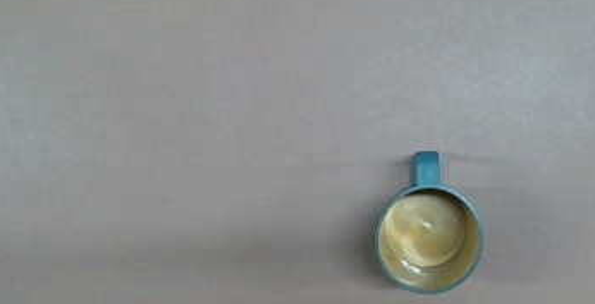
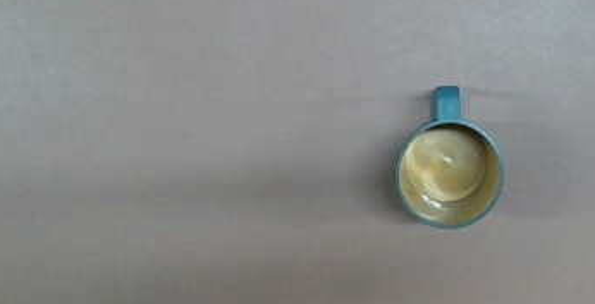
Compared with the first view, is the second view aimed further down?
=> Yes.
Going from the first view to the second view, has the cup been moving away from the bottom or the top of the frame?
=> The bottom.
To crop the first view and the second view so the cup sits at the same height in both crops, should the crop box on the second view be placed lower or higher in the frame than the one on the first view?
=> Higher.
